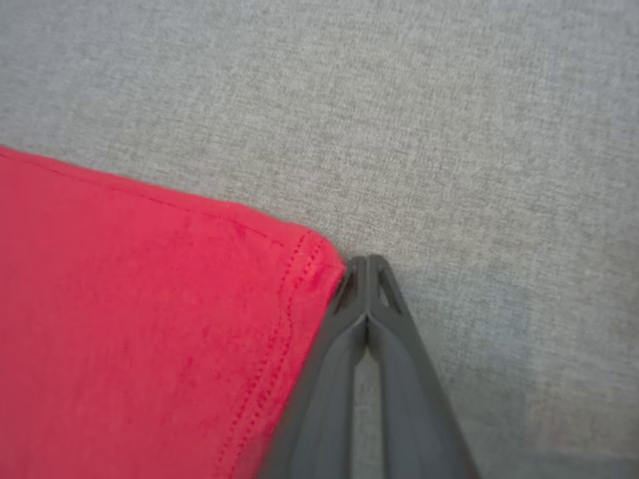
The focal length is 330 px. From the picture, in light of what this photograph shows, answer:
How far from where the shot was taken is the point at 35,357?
111 millimetres

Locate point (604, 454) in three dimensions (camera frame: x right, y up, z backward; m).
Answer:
(0.072, -0.055, -0.074)

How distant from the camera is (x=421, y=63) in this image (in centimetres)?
10.2

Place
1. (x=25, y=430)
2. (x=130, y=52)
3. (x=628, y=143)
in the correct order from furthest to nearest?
(x=130, y=52), (x=25, y=430), (x=628, y=143)

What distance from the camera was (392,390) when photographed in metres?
0.061

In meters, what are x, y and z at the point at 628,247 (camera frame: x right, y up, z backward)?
(0.084, -0.002, -0.080)

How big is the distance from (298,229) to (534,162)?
0.237ft

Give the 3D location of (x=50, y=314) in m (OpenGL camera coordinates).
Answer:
(-0.087, -0.024, -0.113)

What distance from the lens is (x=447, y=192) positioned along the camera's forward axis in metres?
0.093

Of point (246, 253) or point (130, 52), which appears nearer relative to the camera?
point (246, 253)

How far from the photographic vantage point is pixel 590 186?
0.085m

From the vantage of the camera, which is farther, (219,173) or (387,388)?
(219,173)

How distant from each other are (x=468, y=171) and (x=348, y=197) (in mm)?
36

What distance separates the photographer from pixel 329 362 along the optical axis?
0.216ft

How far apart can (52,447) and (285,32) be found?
154 millimetres

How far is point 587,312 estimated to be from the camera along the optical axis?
0.080m

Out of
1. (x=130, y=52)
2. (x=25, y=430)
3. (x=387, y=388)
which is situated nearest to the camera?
(x=387, y=388)

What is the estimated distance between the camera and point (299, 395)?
0.061 m

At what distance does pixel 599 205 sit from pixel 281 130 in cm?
9.7

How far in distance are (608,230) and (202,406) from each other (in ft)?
0.410

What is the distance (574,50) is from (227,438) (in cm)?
15.6

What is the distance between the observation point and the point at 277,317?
97 millimetres

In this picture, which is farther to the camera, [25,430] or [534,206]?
[25,430]
